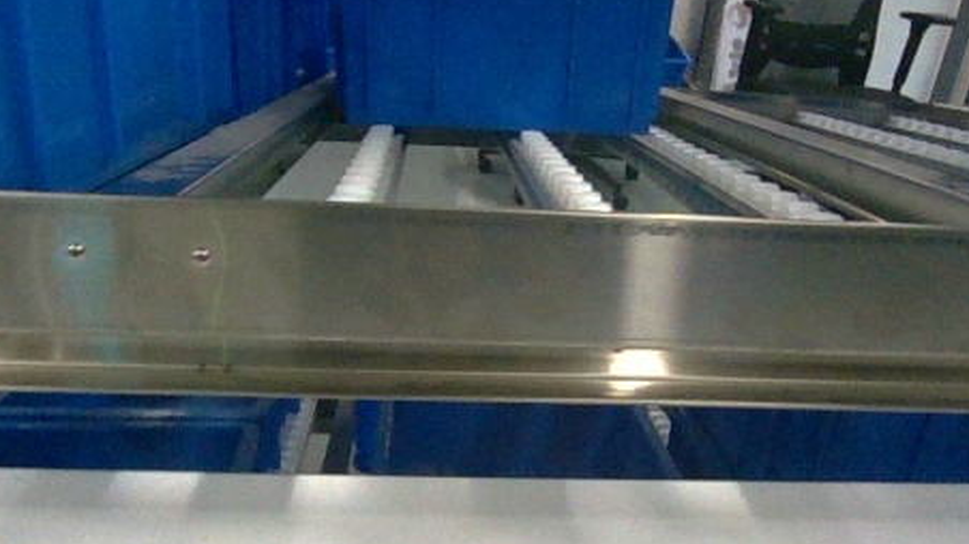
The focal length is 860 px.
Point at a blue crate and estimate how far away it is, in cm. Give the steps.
Location: (436, 54)
Edges: (335, 28), (665, 44)
Size in pixels = √((665 - 335)² + (44 - 28)²) = 330 px
True size ≈ 33.0 cm
Distance = focal length · true size / size in pixels = 860 · 33.0 / 330 = 86.0 cm
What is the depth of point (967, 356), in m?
0.448
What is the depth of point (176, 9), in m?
0.607
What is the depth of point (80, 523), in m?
0.463
